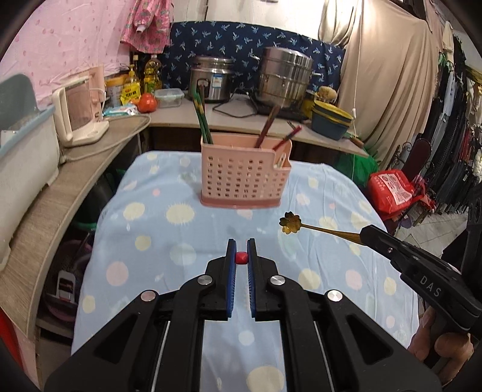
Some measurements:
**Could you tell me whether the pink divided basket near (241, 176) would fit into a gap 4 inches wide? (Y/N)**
N.

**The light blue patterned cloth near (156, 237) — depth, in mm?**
~323 millimeters.

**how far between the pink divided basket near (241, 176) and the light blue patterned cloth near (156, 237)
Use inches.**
~8.1 inches.

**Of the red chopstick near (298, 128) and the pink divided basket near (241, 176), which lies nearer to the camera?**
The red chopstick.

